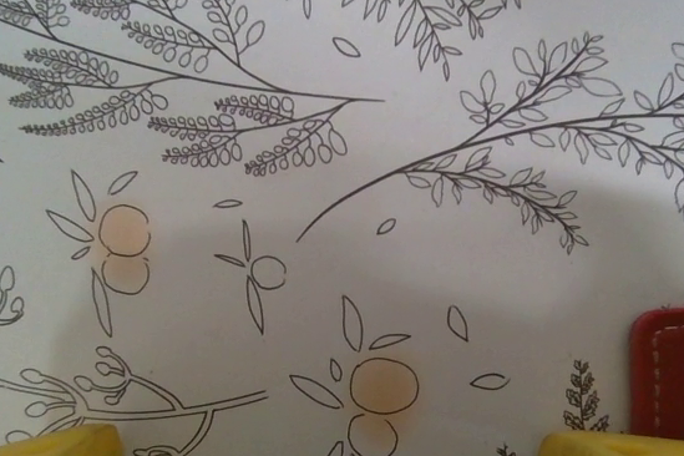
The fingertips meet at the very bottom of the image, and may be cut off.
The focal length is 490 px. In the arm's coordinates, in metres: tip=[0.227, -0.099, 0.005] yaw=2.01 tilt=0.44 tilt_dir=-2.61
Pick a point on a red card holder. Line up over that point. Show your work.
Red card holder: pixel (673, 342)
Going straight down, the gripper lands at: (364, 440)
Error right in the image ≈ 0.055 m
Error up in the image ≈ 0.020 m
Image right, in the arm's axes = (cos(yaw), sin(yaw)) = (cos(2.01), sin(2.01)) = (-0.425, 0.905)
Image up, in the arm's axes = (-sin(yaw), cos(yaw)) = (-0.905, -0.425)
Move = error right · image right + error up · image up = 0.055 · (-0.425, 0.905) + 0.020 · (-0.905, -0.425) = (-0.041, 0.041) m
Goal = tip + move = (0.227, -0.099) + (-0.041, 0.041) = (0.186, -0.058) m
Distance to move = √((-0.041)² + 0.041²) = 0.058 m
Lined up before the move (within 0.02 m)? 0.058 ≥ 0.02, so no
